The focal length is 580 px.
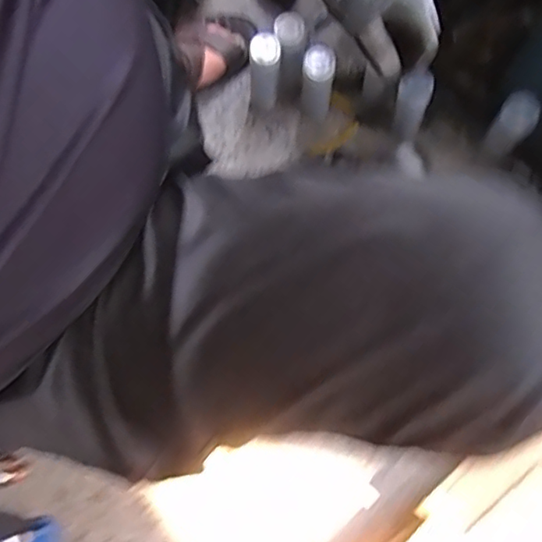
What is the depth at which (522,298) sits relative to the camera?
0.868ft

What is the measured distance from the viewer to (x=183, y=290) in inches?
12.64

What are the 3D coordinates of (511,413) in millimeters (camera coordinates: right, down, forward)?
(115, 68, 287)

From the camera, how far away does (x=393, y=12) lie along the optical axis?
478 mm

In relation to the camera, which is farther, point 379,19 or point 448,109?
point 448,109

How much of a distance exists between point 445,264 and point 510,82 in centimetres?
59.4

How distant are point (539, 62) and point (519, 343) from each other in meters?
0.57

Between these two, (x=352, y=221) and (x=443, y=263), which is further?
(x=352, y=221)

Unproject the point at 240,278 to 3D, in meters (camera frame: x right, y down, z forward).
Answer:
(-0.017, 0.004, 0.312)

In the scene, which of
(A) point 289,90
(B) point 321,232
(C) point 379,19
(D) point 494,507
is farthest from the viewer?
(A) point 289,90

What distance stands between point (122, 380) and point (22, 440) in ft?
0.35

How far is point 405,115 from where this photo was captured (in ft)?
2.58

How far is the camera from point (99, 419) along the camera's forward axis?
37.3cm

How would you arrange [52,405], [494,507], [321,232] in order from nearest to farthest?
[321,232] → [52,405] → [494,507]

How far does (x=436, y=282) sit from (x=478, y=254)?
0.03 m

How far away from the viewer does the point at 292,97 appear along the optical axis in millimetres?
885

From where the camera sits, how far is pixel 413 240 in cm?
29.0

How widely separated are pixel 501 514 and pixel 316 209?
20.03 inches

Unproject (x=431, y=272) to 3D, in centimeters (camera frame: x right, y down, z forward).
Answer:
(7.6, 0.0, 27.7)

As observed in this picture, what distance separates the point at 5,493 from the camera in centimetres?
72.9

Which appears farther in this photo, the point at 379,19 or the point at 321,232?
the point at 379,19

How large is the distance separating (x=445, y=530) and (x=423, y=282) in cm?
49.4

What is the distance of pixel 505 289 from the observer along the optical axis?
26.7 centimetres
